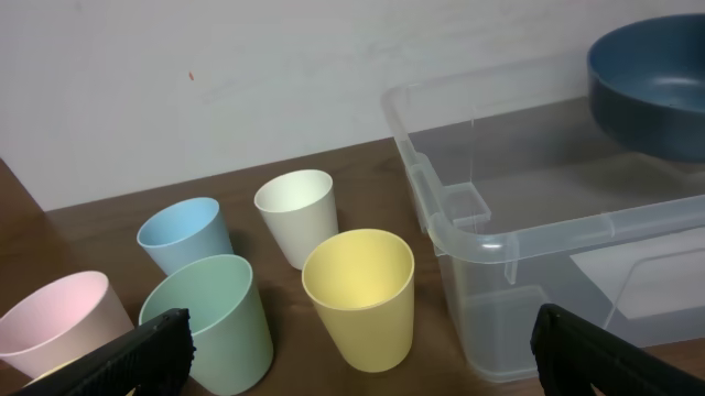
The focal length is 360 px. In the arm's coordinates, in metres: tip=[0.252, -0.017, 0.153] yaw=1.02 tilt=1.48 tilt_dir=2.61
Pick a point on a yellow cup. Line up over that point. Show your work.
Yellow cup: at (358, 267)
Where the gripper would land: below the picture
Error right in the picture ~ -0.017 m
Error up in the picture ~ 0.149 m
Picture right, in the arm's axes = (cos(yaw), sin(yaw)) = (cos(1.02), sin(1.02)) = (0.523, 0.852)
Picture up, in the arm's axes = (-sin(yaw), cos(yaw)) = (-0.852, 0.523)
Move = error right * picture right + error up * picture up = -0.017 * (0.523, 0.852) + 0.149 * (-0.852, 0.523) = (-0.136, 0.063) m
New position = tip + move = (0.252, -0.017) + (-0.136, 0.063) = (0.116, 0.046) m
Distance to move = sqrt((-0.136)**2 + 0.063**2) = 0.150 m
Lined up to begin with (within 0.02 m)? 0.150 >= 0.02, so no
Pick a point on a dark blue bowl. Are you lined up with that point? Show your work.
Dark blue bowl: at (647, 58)
Where the gripper would land: below the picture
Error right in the picture ~ 0.277 m
Error up in the picture ~ 0.298 m
Picture right, in the arm's axes = (cos(yaw), sin(yaw)) = (cos(1.02), sin(1.02)) = (0.523, 0.852)
Picture up, in the arm's axes = (-sin(yaw), cos(yaw)) = (-0.852, 0.523)
Move = error right * picture right + error up * picture up = 0.277 * (0.523, 0.852) + 0.298 * (-0.852, 0.523) = (-0.109, 0.392) m
New position = tip + move = (0.252, -0.017) + (-0.109, 0.392) = (0.143, 0.375) m
Distance to move = sqrt((-0.109)**2 + 0.392**2) = 0.407 m
Lined up (within 0.02 m)? 0.407 >= 0.02, so no
